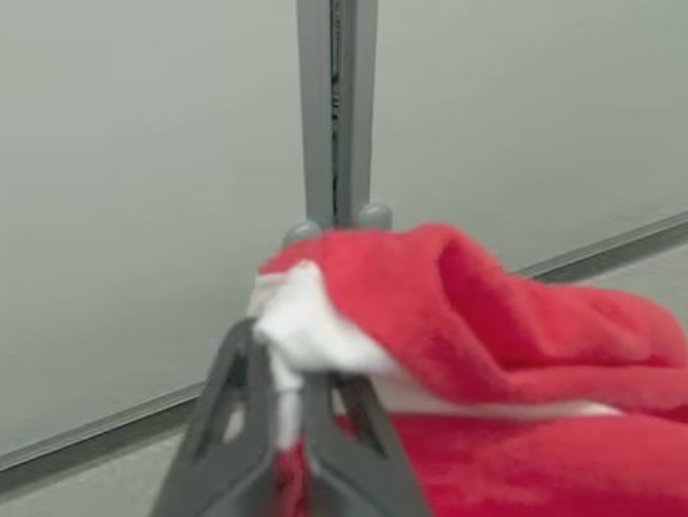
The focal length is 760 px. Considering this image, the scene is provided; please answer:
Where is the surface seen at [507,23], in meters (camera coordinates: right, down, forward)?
(0.151, -0.214, 0.706)

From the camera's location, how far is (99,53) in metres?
0.55

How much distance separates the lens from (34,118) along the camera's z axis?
0.55 meters

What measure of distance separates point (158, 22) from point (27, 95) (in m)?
0.11

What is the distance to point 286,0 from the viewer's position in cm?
59.4

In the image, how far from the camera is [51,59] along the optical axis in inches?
21.00

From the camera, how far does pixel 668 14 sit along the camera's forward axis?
78.6cm

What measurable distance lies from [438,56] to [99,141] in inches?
12.17

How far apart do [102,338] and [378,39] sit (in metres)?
0.37

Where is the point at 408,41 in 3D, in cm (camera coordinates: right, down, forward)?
(5.8, -18.9, 67.1)

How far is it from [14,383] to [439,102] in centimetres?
47.4

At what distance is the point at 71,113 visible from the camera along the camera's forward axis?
1.855 ft

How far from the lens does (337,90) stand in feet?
2.21

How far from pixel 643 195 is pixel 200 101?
0.60 meters

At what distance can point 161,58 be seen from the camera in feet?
1.88

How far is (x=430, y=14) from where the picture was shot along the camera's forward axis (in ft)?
2.17

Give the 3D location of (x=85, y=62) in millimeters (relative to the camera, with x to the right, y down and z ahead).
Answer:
(-187, -142, 546)

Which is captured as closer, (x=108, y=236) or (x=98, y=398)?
(x=108, y=236)

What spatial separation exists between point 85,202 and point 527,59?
43.1 cm
